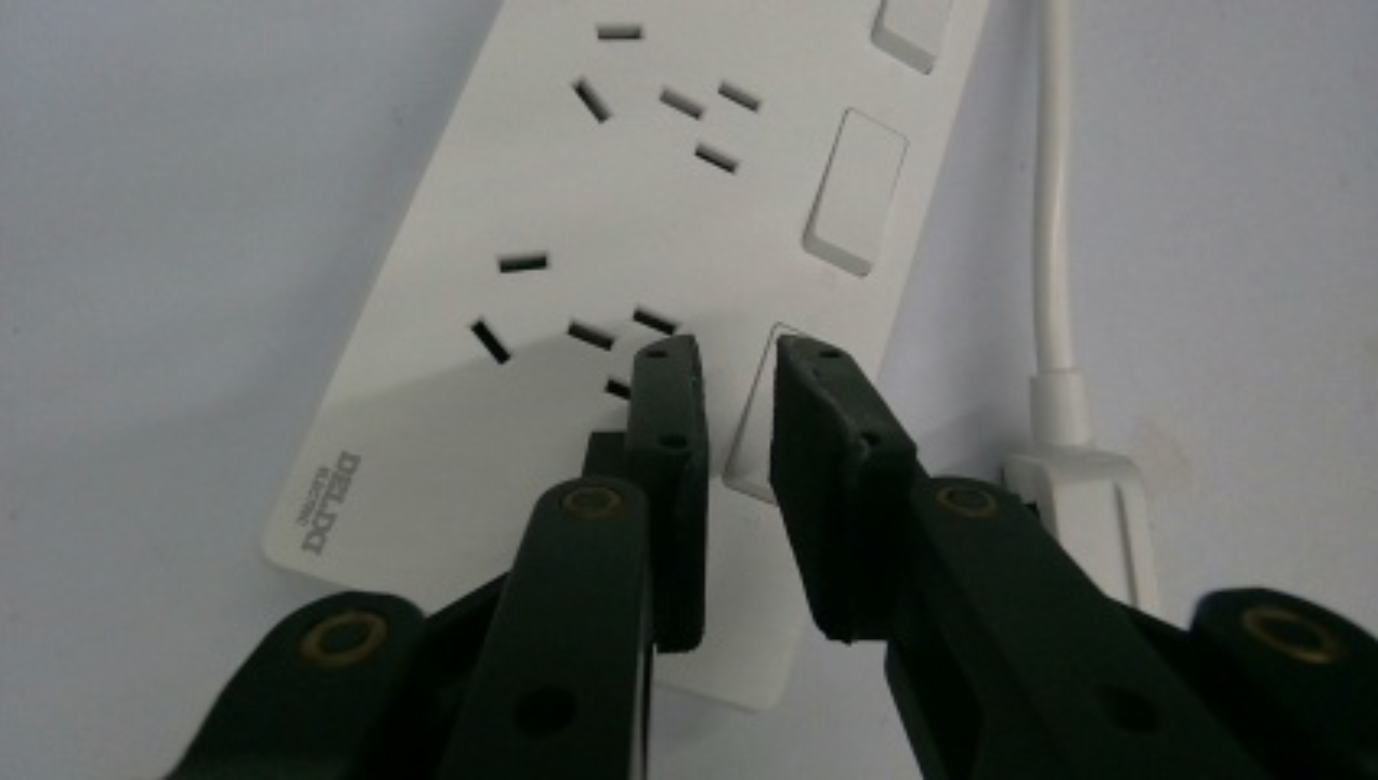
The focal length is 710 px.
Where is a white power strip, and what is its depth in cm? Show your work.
Location: (677, 186)
Endpoints: (407, 214), (879, 358)
Size in the image = √((879 - 407)² + (358 - 214)²) = 493 px
Actual size ≈ 8.3 cm
Distance from the camera = focal length · actual size / size in the image = 710 · 8.3 / 493 = 12.0 cm
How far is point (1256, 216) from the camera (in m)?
0.19
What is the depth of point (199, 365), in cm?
12.0
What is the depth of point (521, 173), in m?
0.11
